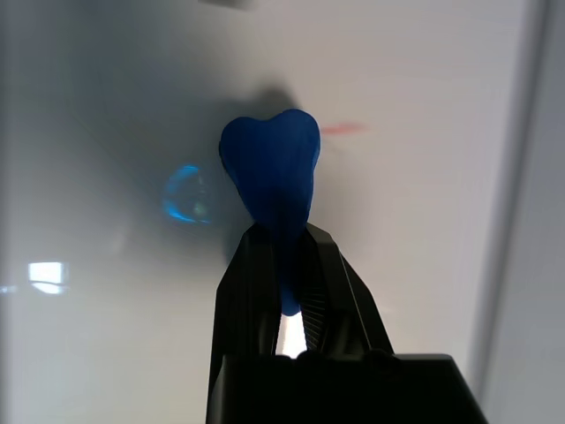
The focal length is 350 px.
- the eraser @ (273, 168) depth (meters): 0.125
- less depth (pixel (270, 150) vs pixel (87, 333)): pixel (270, 150)
- 3D distance between the eraser @ (273, 168) and pixel (87, 333) (meters): 0.112
